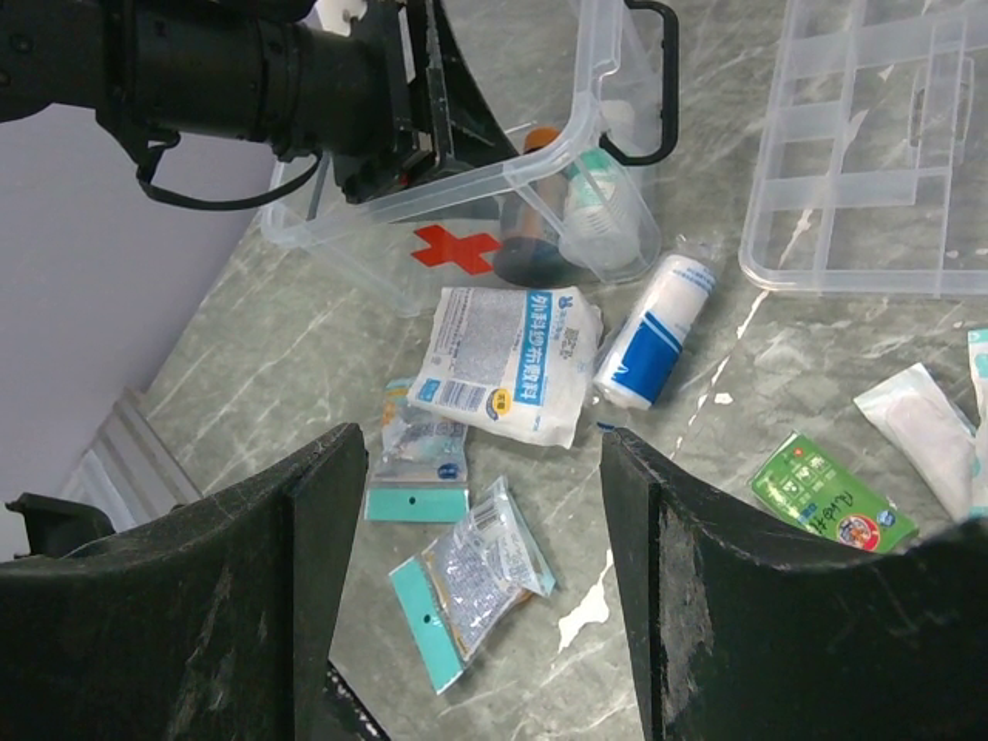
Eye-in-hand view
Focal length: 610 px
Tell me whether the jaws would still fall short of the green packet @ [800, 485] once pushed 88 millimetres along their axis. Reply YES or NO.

NO

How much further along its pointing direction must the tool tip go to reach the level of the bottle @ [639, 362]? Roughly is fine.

5 inches

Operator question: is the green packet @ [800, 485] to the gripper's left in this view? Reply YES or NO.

NO

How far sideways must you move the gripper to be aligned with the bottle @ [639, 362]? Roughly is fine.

3 inches to the right

